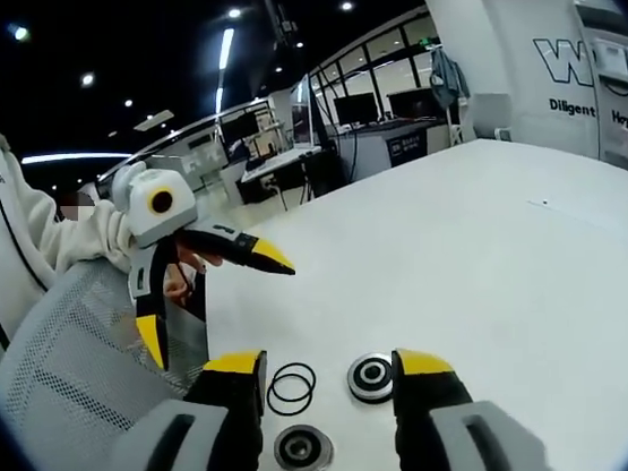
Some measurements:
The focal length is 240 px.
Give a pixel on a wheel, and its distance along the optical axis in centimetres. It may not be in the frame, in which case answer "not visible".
column 371, row 377, 15.9 cm
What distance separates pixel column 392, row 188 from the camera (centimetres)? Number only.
55.9
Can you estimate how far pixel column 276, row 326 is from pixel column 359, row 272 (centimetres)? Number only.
12.9
